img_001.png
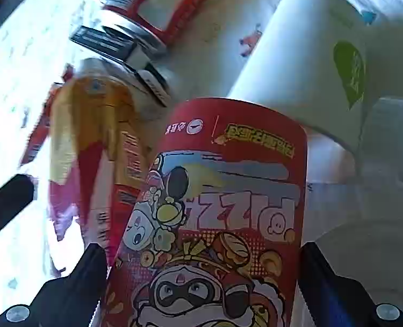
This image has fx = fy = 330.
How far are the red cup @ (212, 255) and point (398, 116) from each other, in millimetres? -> 131
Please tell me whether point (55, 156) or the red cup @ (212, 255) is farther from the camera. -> point (55, 156)
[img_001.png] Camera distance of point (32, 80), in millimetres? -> 419
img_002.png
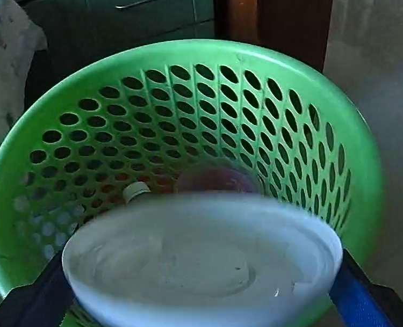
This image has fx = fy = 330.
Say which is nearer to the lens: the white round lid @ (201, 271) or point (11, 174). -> white round lid @ (201, 271)
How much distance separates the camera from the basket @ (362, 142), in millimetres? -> 197
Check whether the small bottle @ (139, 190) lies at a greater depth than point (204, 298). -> Yes.
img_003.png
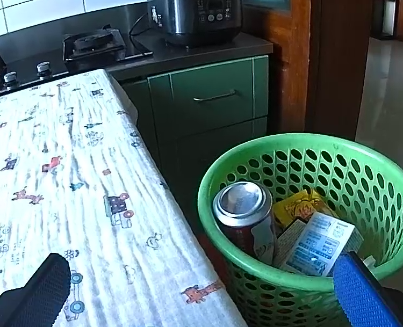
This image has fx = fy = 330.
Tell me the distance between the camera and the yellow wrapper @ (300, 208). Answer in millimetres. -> 487
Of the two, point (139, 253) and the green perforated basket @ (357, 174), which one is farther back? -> green perforated basket @ (357, 174)
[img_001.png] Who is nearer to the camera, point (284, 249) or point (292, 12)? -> point (284, 249)
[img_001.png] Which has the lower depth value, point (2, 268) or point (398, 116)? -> point (398, 116)
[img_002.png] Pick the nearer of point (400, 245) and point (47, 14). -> point (47, 14)
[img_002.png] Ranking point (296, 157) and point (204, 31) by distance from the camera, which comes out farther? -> point (204, 31)
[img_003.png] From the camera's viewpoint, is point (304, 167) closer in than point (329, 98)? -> Yes.
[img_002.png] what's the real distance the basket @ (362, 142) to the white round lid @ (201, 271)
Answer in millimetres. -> 148
